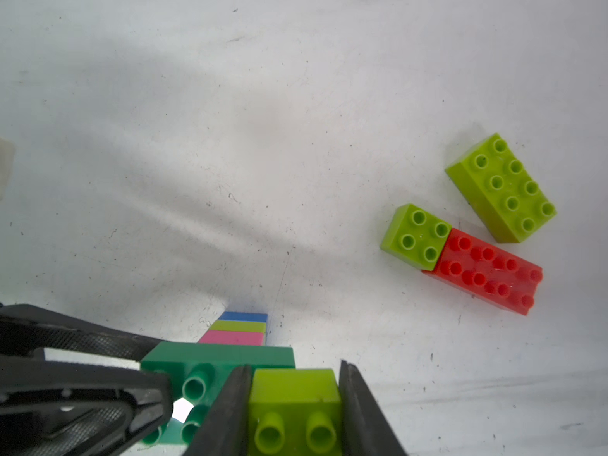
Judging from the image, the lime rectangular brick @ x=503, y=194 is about 6.5 cm long.
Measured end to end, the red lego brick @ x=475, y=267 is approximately 6.6 cm.
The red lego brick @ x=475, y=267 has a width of 3.2 cm.
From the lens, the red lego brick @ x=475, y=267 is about 16.9 cm away.
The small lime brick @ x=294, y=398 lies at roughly 8.0 cm from the camera.
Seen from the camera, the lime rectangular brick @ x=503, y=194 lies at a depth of 17.4 cm.
